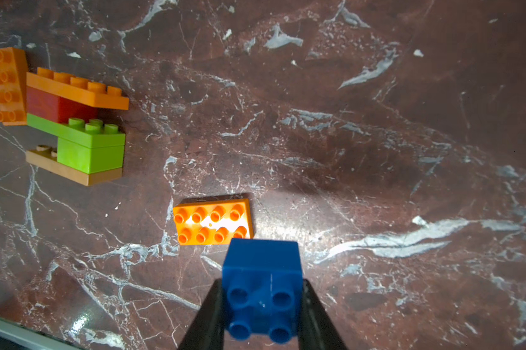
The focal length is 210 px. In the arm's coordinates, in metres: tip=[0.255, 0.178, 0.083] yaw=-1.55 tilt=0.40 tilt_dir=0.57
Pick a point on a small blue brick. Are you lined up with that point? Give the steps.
Small blue brick: pixel (261, 277)
Where the gripper would land: (261, 289)
Error right in the picture ≈ 0.002 m
Error up in the picture ≈ 0.012 m
Picture right, in the arm's axes = (cos(yaw), sin(yaw)) = (cos(-1.55), sin(-1.55)) = (0.021, -1.000)
Picture up, in the arm's axes = (-sin(yaw), cos(yaw)) = (1.000, 0.021)
Move = error right * picture right + error up * picture up = 0.002 * (0.021, -1.000) + 0.012 * (1.000, 0.021) = (0.012, -0.002) m
New position = tip + move = (0.255, 0.178) + (0.012, -0.002) = (0.267, 0.176) m
Distance to move = sqrt(0.012^2 + (-0.002)^2) = 0.012 m
Lined up (within 0.02 m)? 0.012 < 0.02, so yes
